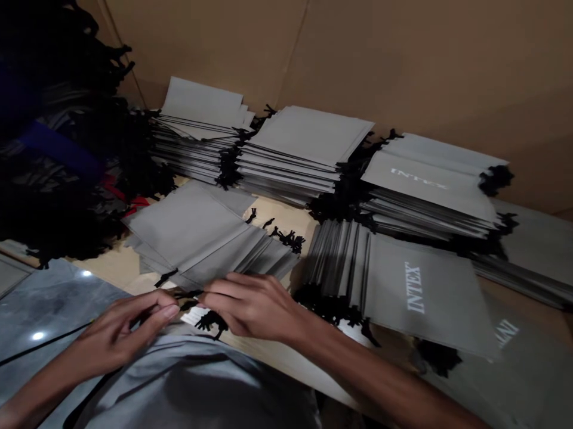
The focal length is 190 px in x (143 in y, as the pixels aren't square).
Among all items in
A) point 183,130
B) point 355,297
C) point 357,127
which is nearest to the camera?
point 355,297

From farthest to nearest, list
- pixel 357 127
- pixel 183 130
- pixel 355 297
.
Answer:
pixel 357 127 → pixel 183 130 → pixel 355 297

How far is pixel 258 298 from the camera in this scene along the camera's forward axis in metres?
0.22

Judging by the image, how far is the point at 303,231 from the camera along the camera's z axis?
1.349 ft

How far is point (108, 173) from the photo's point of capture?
0.751 feet

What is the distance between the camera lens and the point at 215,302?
0.20 m

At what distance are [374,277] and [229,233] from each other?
0.25 metres

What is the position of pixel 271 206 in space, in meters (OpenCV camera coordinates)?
(-0.035, -0.024, 0.426)

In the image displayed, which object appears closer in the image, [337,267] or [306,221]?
[337,267]

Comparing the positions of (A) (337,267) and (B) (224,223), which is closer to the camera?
(A) (337,267)

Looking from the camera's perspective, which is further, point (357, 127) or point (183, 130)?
point (357, 127)

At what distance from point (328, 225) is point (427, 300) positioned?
0.640 feet

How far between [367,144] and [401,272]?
34.5 cm

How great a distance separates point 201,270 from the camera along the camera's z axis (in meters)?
0.28

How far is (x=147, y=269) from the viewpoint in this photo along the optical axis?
0.27m

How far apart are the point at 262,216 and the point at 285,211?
0.184 ft

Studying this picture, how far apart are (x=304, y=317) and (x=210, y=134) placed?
0.43 metres

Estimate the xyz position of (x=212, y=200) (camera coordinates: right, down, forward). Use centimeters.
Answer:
(-15.3, -3.8, 36.6)

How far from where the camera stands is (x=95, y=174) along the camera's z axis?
0.20m

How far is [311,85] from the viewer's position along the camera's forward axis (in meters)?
0.49

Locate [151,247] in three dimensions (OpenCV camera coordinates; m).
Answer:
(-0.227, 0.076, 0.275)

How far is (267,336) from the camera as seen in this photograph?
22.0 centimetres

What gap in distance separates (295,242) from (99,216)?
347 mm
